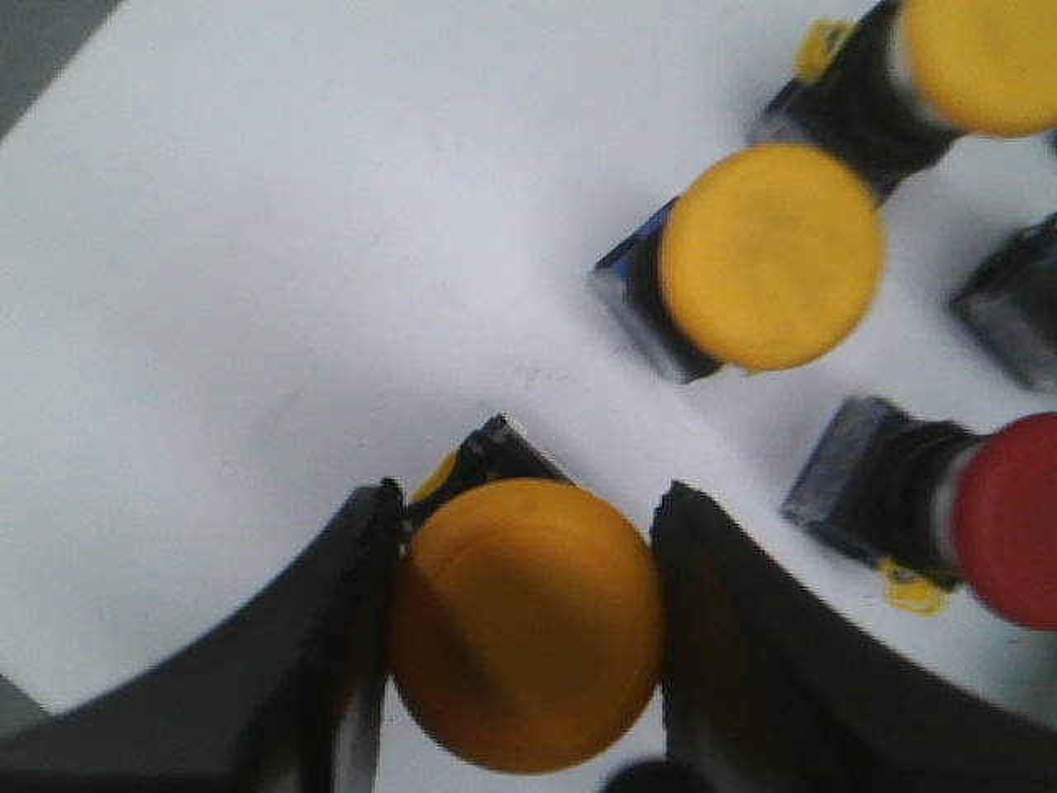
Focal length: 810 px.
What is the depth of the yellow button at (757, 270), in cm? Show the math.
Real span ≈ 4.0 cm
Opposite edges: (690, 338), (855, 173)
Apparent span = √((855 − 690)² + (338 − 173)²) = 233 px
Distance = focal length × real span / apparent span = 810 × 4.0 / 233 = 13.9 cm
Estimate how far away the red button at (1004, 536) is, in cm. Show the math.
Real span ≈ 3.3 cm
Opposite edges: (1004, 428), (1004, 617)
Apparent span = 617 − 428 = 189 px
Distance = focal length × real span / apparent span = 810 × 3.3 / 189 = 14.1 cm
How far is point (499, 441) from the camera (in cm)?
17.6
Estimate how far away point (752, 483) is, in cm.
21.5
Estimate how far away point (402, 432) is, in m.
0.208
